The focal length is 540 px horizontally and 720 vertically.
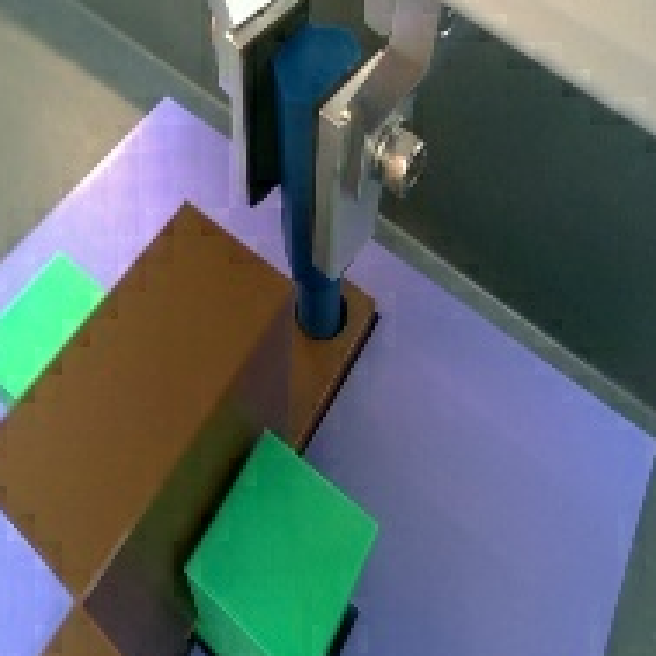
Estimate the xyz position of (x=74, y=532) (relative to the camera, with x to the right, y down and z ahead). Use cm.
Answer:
(-4.2, 2.5, 8.6)

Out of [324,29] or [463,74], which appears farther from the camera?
[463,74]

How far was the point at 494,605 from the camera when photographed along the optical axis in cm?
16.8

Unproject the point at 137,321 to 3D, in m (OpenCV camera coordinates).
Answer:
(-0.038, -0.001, 0.105)

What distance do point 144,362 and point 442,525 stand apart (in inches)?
4.43

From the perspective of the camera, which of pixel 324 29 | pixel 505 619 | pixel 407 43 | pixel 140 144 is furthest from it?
pixel 140 144

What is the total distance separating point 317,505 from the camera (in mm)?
119

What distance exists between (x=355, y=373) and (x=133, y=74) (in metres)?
0.237

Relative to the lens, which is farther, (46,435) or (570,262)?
(570,262)

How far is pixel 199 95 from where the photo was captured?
33.5cm

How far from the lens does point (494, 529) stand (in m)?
0.179

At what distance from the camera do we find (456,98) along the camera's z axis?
0.851 ft

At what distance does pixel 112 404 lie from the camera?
9.7cm

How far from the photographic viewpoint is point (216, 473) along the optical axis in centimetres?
11.4

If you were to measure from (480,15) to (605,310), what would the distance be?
222mm

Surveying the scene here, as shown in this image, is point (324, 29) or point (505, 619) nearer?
point (324, 29)

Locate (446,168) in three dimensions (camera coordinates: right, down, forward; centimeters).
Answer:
(5.8, -6.0, 27.7)

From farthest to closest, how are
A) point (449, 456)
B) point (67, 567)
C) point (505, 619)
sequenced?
point (449, 456)
point (505, 619)
point (67, 567)

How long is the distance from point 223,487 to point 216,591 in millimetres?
18

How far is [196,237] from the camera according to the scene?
116mm

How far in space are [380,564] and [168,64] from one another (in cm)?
28.1

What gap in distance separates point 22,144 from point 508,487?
293 mm

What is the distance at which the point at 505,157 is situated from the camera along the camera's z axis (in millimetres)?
260
